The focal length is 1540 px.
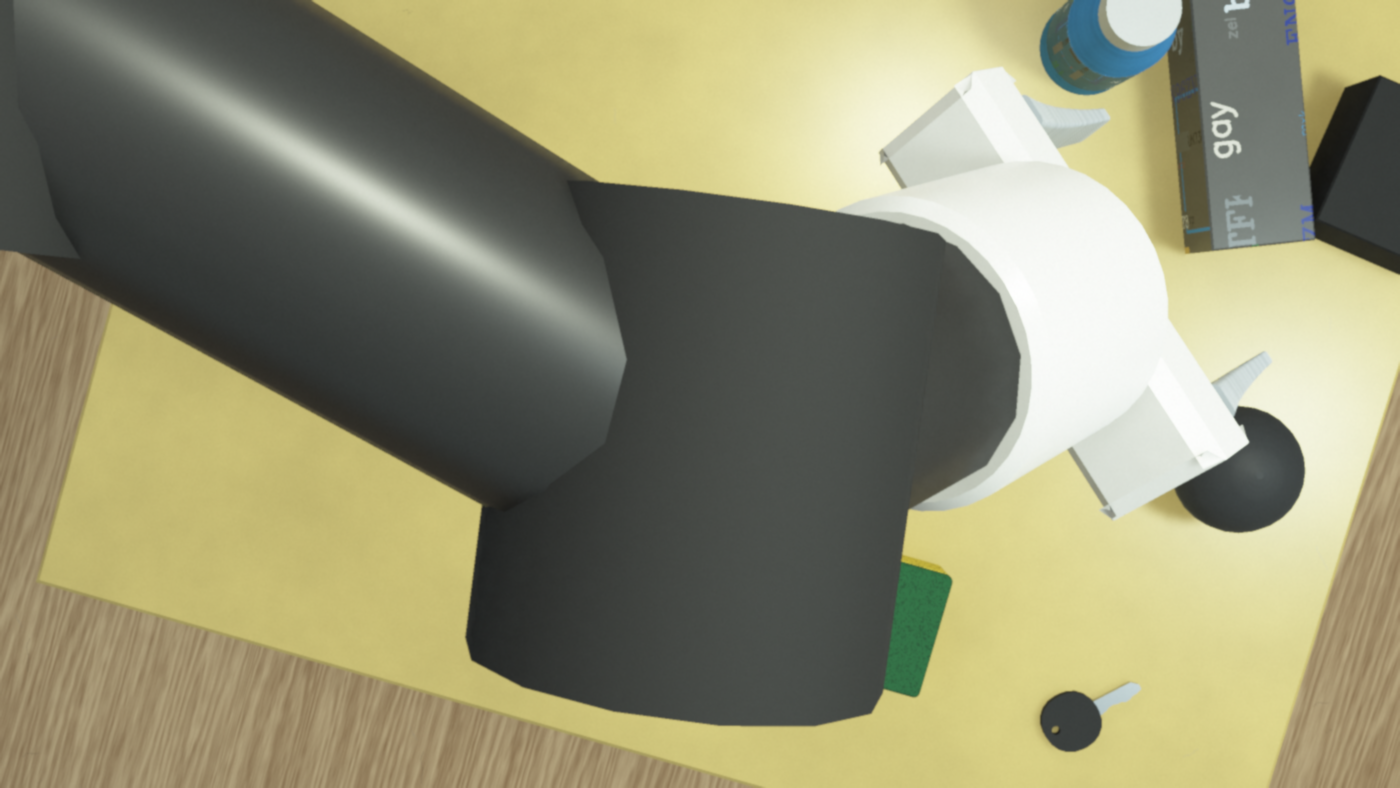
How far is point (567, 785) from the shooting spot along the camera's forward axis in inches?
54.41

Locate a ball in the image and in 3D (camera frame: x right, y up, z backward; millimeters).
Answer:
(1249,478), at (235, -36, -657)

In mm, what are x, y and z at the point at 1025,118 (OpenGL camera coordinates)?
(85, 72, -403)

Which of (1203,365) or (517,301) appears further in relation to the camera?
(1203,365)

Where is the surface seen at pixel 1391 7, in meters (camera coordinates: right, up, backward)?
(0.316, 0.177, -0.702)

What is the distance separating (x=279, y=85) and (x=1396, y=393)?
1.315m

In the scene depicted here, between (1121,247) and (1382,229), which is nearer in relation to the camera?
(1121,247)

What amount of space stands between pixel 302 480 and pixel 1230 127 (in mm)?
446

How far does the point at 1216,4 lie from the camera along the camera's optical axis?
0.664 meters

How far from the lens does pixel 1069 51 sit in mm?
656

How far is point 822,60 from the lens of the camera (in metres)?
0.704

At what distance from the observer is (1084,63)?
64.9 centimetres

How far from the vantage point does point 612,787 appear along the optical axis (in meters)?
1.382

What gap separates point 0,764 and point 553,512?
1.310m

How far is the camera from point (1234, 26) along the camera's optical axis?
26.16 inches

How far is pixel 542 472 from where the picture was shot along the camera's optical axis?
10.28 inches

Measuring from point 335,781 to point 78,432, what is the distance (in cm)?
74.7

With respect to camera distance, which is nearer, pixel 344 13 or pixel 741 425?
pixel 741 425
